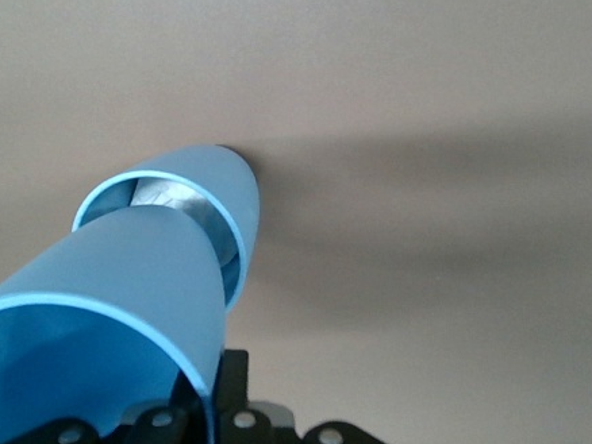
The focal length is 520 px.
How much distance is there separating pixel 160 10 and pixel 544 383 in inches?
12.78

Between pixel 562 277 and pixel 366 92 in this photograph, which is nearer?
pixel 366 92

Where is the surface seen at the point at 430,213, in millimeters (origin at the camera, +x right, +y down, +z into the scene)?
(77, -5, 311)

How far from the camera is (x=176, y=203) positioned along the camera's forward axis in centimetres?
23.9

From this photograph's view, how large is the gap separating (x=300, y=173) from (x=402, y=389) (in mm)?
160

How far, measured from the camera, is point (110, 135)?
0.307 m

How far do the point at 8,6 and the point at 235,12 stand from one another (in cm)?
13.5

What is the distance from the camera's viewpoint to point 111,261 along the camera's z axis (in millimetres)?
142

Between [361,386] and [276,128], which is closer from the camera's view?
[276,128]

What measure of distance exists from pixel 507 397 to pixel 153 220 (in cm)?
27.7

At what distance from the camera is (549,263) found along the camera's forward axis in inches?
12.46

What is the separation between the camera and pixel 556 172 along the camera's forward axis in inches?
11.70

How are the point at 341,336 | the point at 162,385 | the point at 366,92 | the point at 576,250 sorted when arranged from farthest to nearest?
the point at 341,336 > the point at 576,250 > the point at 366,92 > the point at 162,385

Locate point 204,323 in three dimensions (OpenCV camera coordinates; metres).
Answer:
(-0.026, 0.028, 0.146)

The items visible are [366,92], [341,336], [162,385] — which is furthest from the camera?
[341,336]

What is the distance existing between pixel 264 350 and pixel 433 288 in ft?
0.382

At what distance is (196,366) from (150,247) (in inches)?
1.73

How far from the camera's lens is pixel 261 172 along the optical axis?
30.9 cm

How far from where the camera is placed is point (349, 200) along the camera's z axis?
1.021 feet

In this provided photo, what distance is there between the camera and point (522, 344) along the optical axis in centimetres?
33.7

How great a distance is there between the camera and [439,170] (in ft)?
0.988

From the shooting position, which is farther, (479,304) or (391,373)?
(391,373)

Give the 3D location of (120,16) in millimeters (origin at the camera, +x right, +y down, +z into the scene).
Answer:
(-99, -116, 282)
